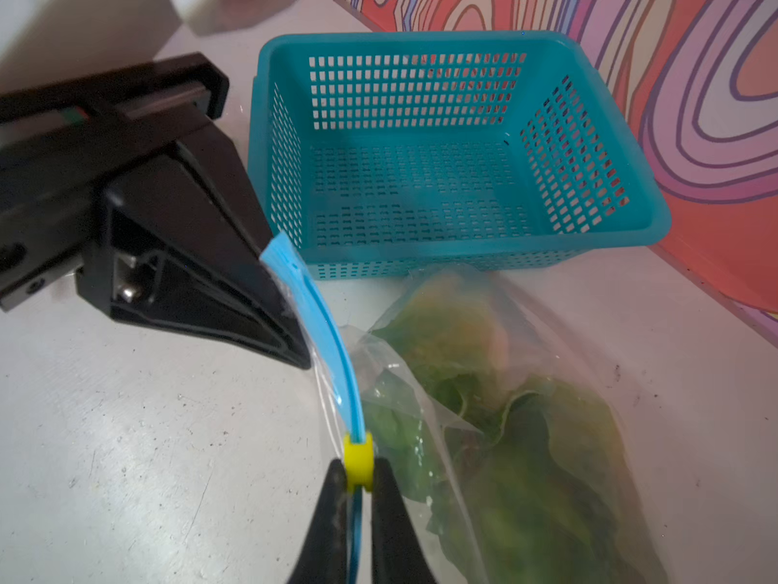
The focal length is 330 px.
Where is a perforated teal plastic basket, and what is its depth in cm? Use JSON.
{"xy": [409, 253], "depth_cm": 26.8}
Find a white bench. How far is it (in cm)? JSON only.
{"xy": [108, 455], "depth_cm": 28.7}
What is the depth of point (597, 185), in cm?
33.5
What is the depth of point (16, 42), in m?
0.077
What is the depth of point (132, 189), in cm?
9.1
